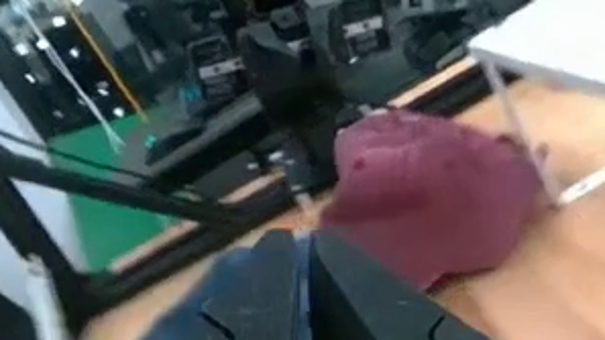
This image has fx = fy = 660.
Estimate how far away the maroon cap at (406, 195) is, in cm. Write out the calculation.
Physical size ≈ 13.1 cm
Opposite edges: (341, 177), (522, 229)
Apparent size = √((522 - 341)² + (229 - 177)²) = 188 px
Depth = focal length × physical size / apparent size = 660 × 13.1 / 188 = 46.0 cm
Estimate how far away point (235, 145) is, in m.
1.140
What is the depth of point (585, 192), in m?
0.476
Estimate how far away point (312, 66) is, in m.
0.566
